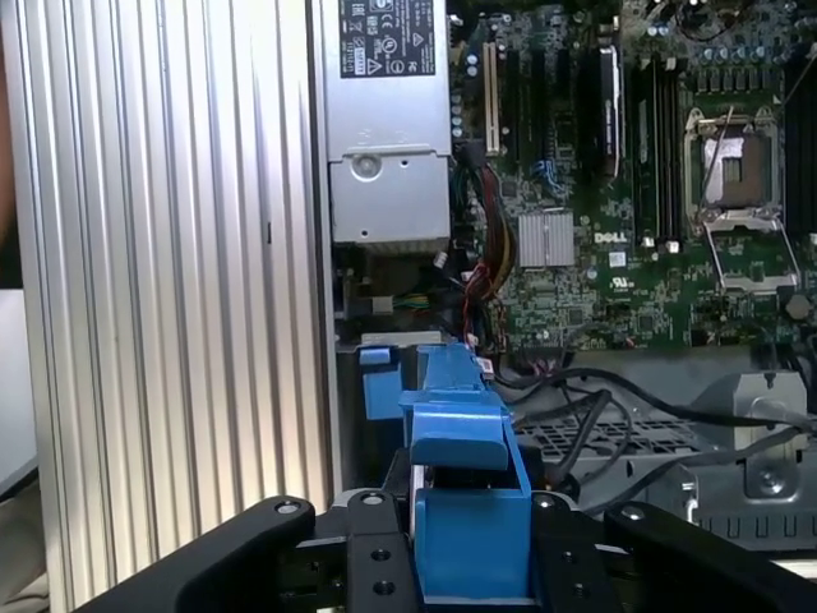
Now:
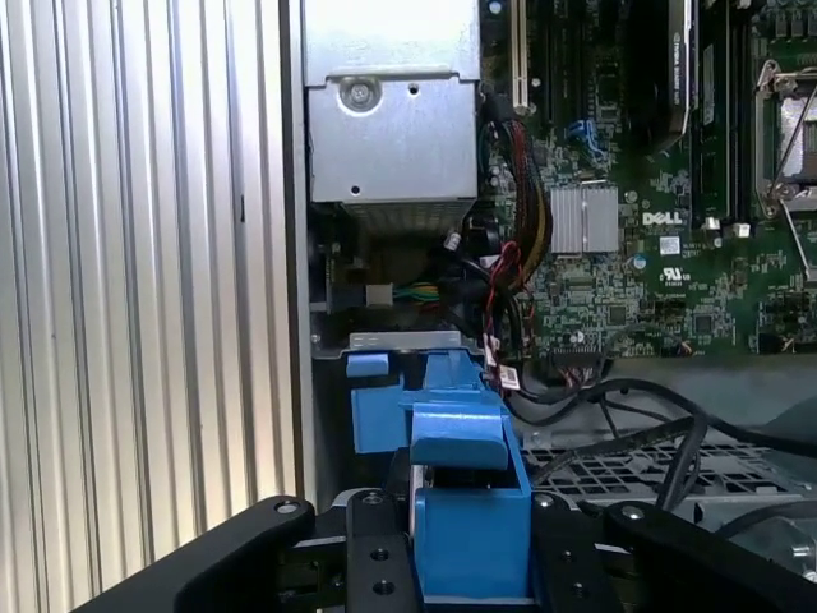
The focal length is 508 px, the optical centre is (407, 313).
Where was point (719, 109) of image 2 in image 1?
[651, 151]
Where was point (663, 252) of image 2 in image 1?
[612, 264]
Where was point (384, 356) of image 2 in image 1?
[387, 350]
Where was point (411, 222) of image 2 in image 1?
[406, 249]
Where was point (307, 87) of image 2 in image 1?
[329, 162]
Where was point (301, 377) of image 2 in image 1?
[328, 365]
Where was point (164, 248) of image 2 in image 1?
[205, 266]
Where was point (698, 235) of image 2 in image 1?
[640, 251]
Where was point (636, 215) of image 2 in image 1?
[589, 235]
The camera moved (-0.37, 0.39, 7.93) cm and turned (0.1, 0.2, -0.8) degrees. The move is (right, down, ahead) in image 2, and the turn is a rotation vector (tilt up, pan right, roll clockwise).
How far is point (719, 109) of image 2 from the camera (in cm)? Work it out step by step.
In image 1: (651, 151)
Lens distortion: small
With the camera's turn undone = (651, 151) rotated by (-0.1, -0.2, 0.8) degrees = (651, 156)
Disparity in x = 651 - 719 = -68 px
Pixels from centre = 651 - 407 = 244 px
Depth = (focal length * move right - pixels from centre * move ahead) / disparity = (508 * (-0.37) - 244 * 7.93) / (-68) = (-187.96 - 1934.92) / (-68) = -2122.88 / (-68) = 31.2 cm
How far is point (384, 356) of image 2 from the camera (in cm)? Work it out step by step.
In image 1: (387, 350)
Lens distortion: small
With the camera's turn undone = (387, 350) rotated by (-0.1, -0.2, 0.8) degrees = (385, 351)
Disparity in y = 351 - 356 = -5 px, too small to triangulate
Estimated depth ≈ 19.9 cm
